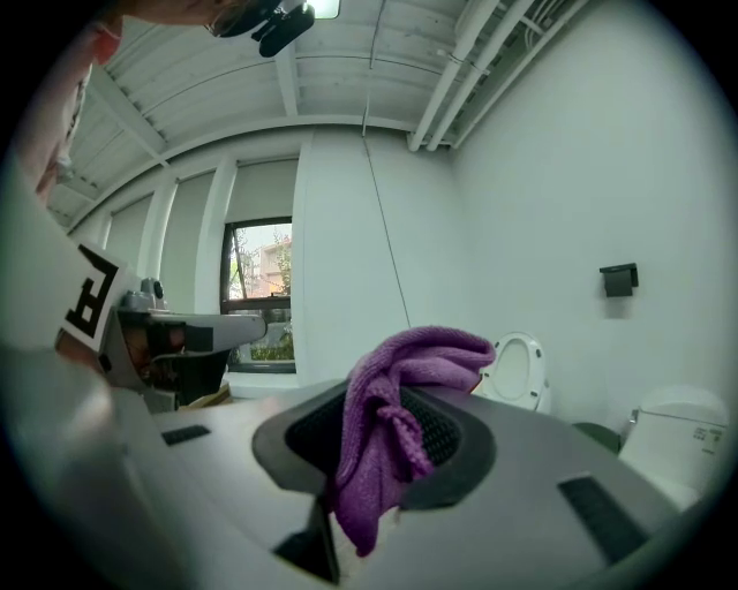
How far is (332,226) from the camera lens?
4.169 ft

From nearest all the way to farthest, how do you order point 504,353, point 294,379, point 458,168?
point 504,353
point 294,379
point 458,168

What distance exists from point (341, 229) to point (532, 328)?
5.000 feet

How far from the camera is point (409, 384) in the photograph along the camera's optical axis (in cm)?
9.4

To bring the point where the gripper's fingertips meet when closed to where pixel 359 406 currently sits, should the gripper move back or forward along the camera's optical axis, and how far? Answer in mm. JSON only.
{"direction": "back", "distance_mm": 29}

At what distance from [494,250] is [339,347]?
1.406 m

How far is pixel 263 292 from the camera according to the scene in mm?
1415

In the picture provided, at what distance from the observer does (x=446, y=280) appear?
140.2 cm

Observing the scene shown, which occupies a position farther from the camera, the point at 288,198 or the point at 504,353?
the point at 288,198

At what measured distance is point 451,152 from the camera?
151.9 centimetres

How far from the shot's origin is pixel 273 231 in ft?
4.773

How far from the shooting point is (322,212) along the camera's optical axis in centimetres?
126.4

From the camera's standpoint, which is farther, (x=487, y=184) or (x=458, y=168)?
(x=458, y=168)

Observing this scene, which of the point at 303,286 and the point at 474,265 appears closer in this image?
the point at 303,286

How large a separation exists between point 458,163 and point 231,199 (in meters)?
2.313

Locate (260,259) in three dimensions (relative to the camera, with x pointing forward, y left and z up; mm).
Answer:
(1420, 1048, 317)

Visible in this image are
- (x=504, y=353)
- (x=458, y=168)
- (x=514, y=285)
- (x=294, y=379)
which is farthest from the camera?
(x=458, y=168)

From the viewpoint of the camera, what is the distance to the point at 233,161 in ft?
4.057

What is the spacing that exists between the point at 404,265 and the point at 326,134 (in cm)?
152.6

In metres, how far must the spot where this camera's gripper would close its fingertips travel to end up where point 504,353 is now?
1.058

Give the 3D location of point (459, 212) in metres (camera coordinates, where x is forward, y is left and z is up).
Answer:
(1.497, -0.823, 0.790)

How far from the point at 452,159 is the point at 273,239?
2021 millimetres

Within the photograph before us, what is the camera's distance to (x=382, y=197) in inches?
53.65

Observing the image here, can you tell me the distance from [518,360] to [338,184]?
174.0cm

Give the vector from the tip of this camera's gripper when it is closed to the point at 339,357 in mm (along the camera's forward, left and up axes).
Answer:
(1104, 244, -409)

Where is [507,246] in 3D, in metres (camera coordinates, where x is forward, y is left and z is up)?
(1.070, -0.978, 0.354)

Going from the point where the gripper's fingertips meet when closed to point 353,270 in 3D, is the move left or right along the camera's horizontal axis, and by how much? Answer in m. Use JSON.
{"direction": "left", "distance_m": 0.146}
